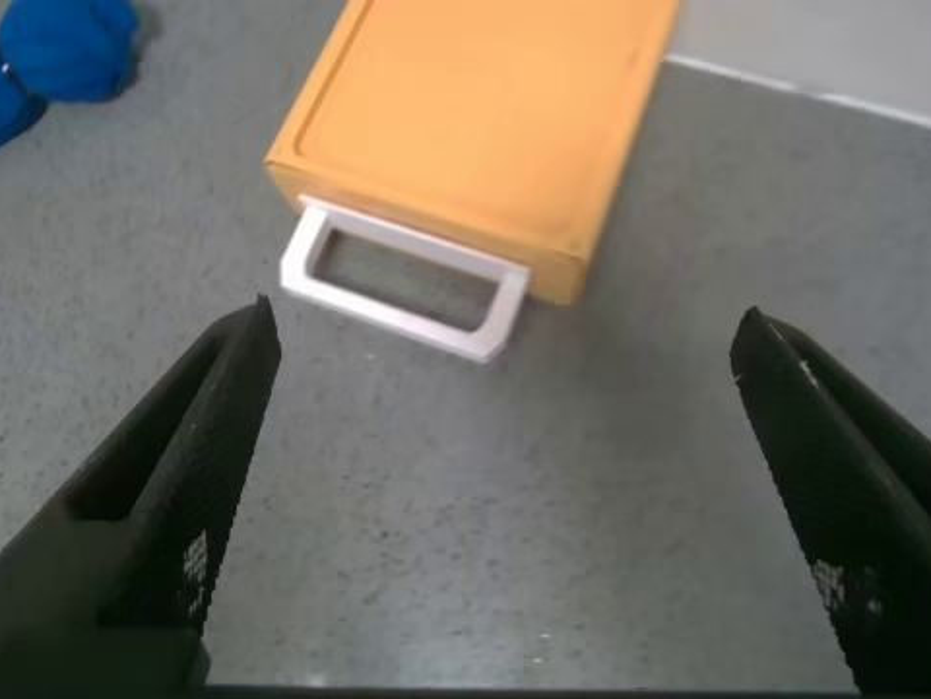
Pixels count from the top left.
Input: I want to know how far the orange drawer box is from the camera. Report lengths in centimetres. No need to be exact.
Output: 36 cm.
